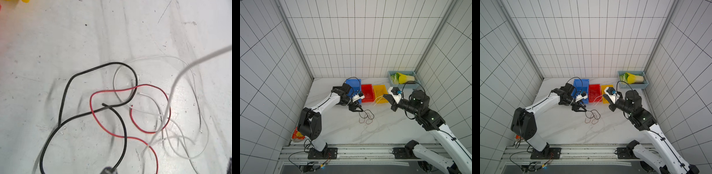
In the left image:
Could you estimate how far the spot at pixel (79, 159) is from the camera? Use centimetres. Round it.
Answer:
24 centimetres.
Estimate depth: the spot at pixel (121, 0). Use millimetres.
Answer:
300 millimetres.
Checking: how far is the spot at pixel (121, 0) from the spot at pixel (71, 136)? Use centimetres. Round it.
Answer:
19 centimetres.
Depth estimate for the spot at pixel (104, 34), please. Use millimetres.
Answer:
281 millimetres.
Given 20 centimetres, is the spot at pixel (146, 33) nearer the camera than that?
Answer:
No.
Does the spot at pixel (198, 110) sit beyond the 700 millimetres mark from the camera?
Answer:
No.
